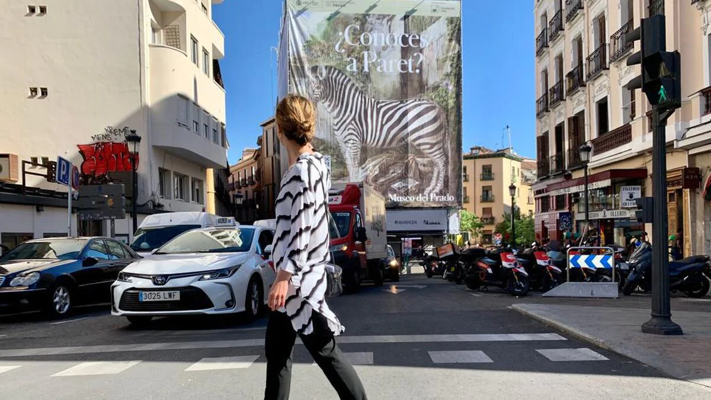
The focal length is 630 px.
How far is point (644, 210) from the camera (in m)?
7.246
